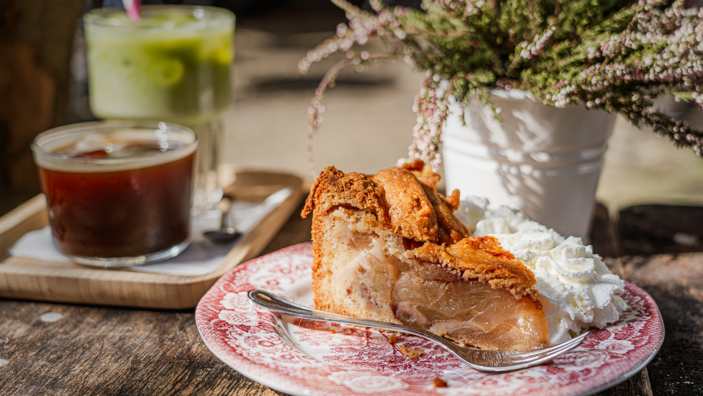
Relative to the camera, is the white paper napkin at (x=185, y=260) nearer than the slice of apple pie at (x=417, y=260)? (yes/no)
No.
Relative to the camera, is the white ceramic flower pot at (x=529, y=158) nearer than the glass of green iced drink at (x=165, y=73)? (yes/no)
Yes.
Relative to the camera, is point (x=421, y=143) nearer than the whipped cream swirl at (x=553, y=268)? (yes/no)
No.
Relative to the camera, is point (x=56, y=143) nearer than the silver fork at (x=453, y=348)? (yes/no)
No.
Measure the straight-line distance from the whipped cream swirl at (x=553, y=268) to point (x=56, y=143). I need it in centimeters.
That's roughly 27 cm.
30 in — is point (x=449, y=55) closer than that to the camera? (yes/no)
Yes.
